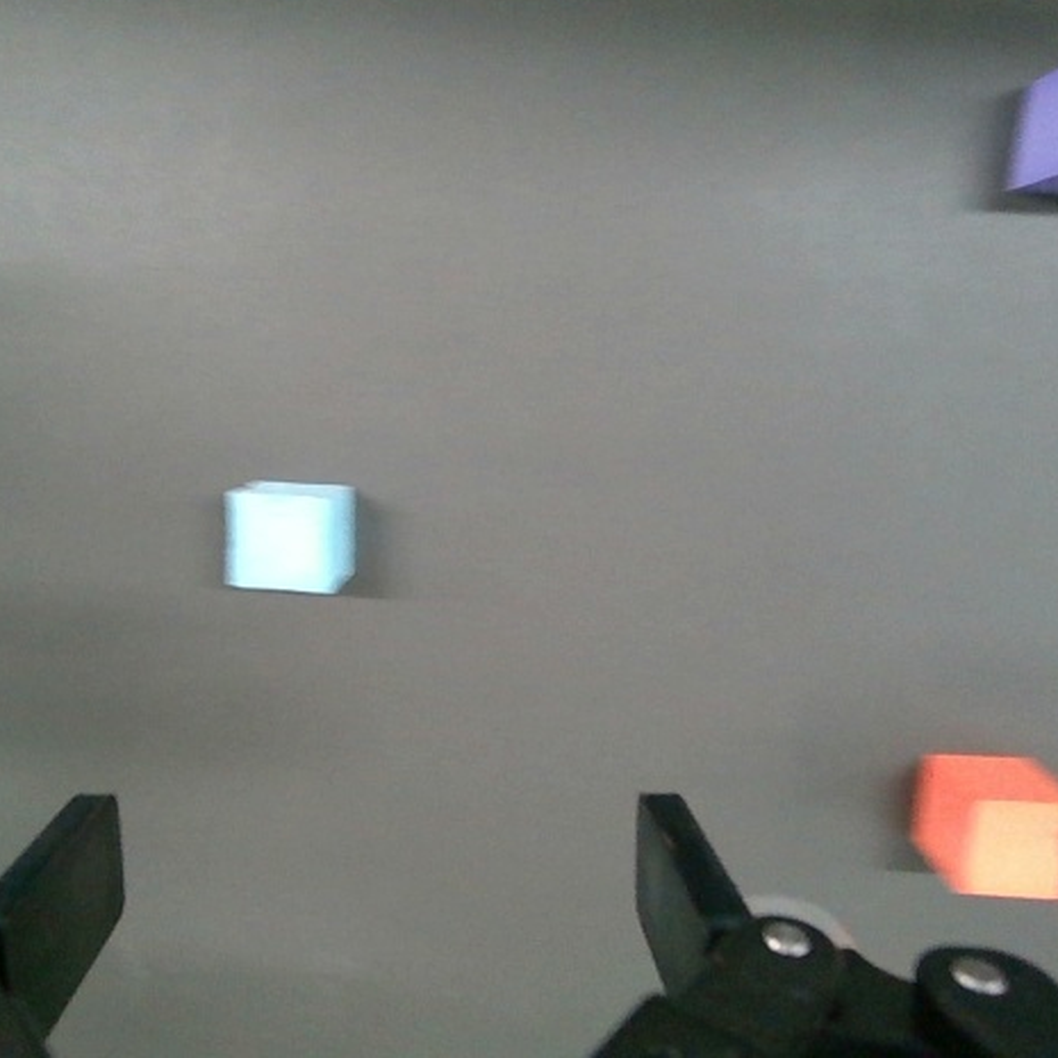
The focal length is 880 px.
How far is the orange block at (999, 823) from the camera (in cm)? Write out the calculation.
Actual size ≈ 8.7 cm
Endpoints: (993, 895), (1006, 755)
Apparent size = √((1006 − 993)² + (895 − 755)²) = 141 px
Distance = focal length × actual size ÷ apparent size = 880 × 8.7 ÷ 141 = 54.3 cm
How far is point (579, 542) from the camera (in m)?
0.57
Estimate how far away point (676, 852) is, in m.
0.12
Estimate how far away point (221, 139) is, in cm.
54.6
